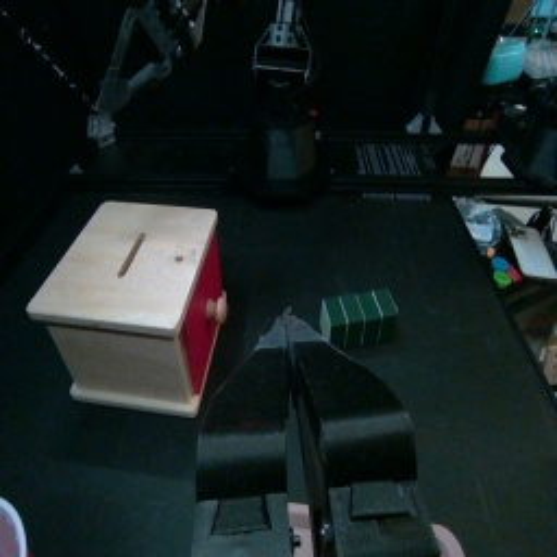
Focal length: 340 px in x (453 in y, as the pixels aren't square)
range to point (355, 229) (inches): 22.8
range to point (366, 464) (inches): 2.8
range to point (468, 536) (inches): 11.7
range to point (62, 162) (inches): 27.2
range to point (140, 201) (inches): 25.9
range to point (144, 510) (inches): 12.5
